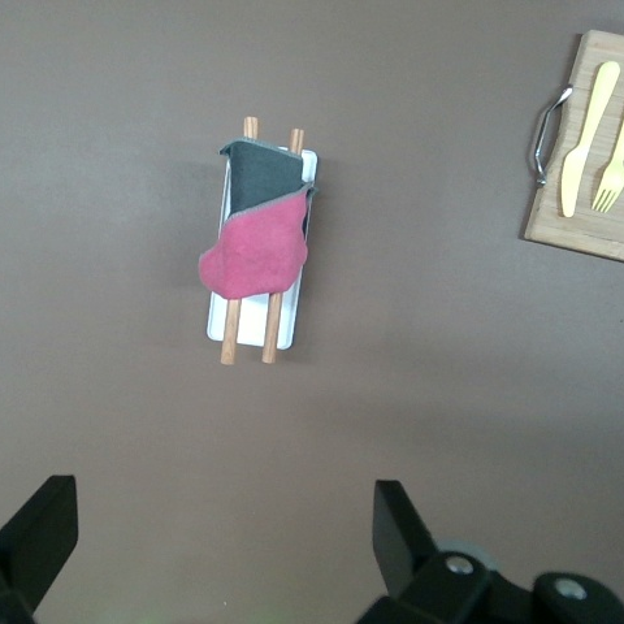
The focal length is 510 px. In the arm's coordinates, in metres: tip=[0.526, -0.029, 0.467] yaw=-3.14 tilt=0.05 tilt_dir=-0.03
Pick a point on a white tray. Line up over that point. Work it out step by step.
White tray: at (256, 332)
Going straight down, the gripper lands at: (265, 344)
Offset right in the picture ~ -0.012 m
Offset up in the picture ~ 0.009 m
Picture right, in the arm's axes = (cos(yaw), sin(yaw)) = (cos(-3.14), sin(-3.14)) = (-1.000, -0.002)
Picture up, in the arm's axes = (-sin(yaw), cos(yaw)) = (0.002, -1.000)
Move = offset right * picture right + offset up * picture up = -0.012 * (-1.000, -0.002) + 0.009 * (0.002, -1.000) = (0.012, -0.009) m
New position = tip + move = (0.526, -0.029) + (0.012, -0.009) = (0.538, -0.038) m
Distance to move = sqrt(0.012**2 + (-0.009)**2) = 0.015 m
Lined up to begin with (within 0.02 m)? 0.015 < 0.02, so yes
